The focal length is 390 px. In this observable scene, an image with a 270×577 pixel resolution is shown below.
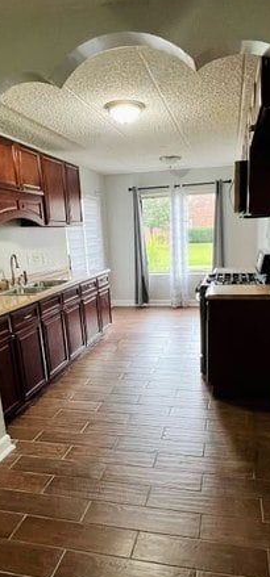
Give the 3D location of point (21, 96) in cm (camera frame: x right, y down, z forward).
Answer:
(-79, -135, 291)

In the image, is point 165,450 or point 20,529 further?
point 165,450

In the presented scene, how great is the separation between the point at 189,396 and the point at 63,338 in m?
1.35

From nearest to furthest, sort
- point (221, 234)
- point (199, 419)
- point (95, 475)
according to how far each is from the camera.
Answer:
point (95, 475) < point (199, 419) < point (221, 234)

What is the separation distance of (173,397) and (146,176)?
422 cm

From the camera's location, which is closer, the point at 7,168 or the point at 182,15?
the point at 182,15

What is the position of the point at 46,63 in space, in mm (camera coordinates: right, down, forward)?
(-379, -974, 1799)

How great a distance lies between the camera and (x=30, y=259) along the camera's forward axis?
4457 millimetres

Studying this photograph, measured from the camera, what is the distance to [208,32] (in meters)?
1.63

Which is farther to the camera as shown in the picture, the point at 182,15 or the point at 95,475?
the point at 95,475

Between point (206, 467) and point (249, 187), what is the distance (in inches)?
76.3

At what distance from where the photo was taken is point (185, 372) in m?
3.50

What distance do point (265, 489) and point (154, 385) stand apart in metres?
1.47

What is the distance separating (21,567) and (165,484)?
0.77 meters

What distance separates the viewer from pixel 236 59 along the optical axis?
243 centimetres

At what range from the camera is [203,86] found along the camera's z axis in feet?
9.28

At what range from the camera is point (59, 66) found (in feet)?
5.92

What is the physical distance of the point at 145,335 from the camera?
4.74 m

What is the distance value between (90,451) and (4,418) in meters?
0.71

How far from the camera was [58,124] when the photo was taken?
361 centimetres

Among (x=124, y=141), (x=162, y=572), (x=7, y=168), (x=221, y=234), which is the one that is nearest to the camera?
(x=162, y=572)

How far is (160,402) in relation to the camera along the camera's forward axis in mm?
2926

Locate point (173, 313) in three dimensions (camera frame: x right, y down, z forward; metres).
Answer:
(0.60, 0.40, 5.89)
